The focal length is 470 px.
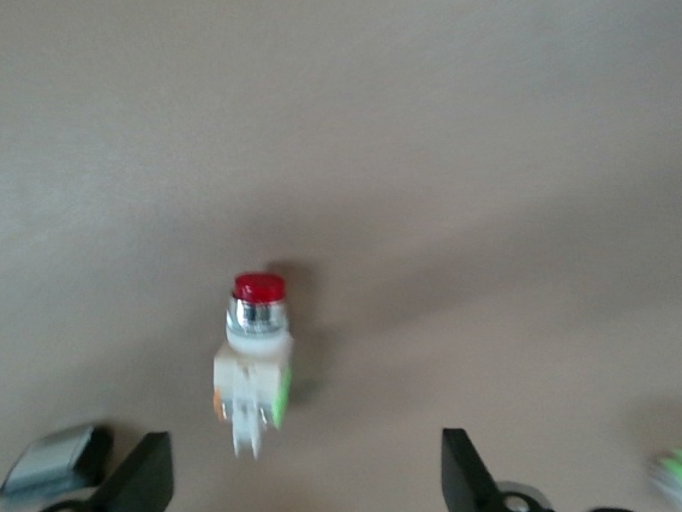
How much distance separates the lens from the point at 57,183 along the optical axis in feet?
0.722

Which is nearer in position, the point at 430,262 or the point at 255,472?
the point at 430,262

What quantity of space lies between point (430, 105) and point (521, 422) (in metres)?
0.170

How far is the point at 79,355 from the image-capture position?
9.73 inches

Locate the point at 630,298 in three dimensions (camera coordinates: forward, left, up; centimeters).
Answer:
(22.2, -13.9, -2.1)

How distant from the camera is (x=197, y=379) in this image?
0.248 m

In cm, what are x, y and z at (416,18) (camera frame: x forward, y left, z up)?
(19.2, -3.1, 9.7)

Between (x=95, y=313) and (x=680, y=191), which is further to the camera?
(x=95, y=313)

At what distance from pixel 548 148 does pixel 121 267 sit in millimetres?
209

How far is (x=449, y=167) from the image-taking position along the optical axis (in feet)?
0.685

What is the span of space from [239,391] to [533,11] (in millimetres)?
204

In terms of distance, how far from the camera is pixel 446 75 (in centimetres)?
19.8

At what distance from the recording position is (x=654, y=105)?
19.7 centimetres

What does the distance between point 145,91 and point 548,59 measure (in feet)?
0.567

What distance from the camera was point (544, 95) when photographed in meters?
0.198

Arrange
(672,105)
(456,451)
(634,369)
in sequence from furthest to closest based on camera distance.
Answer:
(634,369) > (672,105) > (456,451)

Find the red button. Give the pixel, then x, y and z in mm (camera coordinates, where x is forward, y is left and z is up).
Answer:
(256, 346), at (207, 38, -41)

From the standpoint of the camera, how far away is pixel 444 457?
0.142 meters
